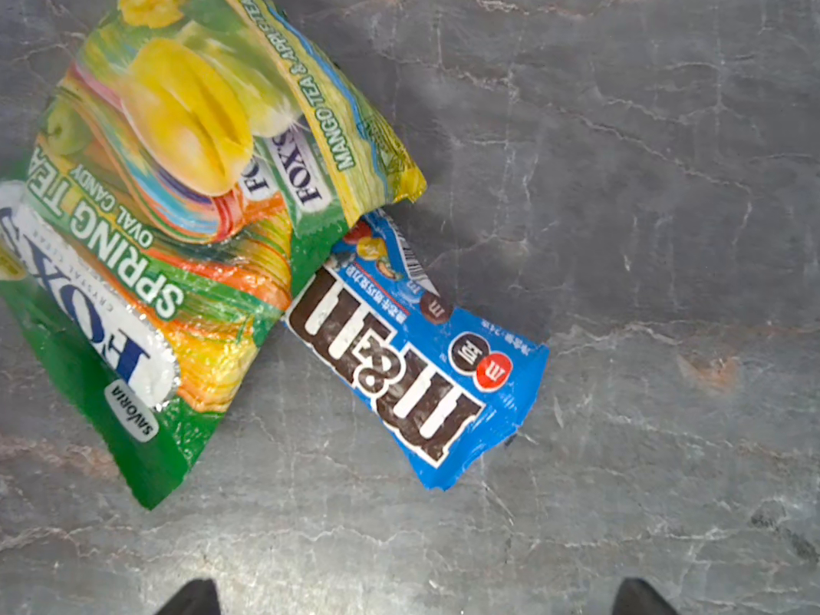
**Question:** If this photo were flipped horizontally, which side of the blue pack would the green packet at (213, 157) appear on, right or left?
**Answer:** right

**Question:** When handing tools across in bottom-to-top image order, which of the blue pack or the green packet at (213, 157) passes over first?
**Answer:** the blue pack

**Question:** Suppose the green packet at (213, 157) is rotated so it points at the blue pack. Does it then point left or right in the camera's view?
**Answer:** right

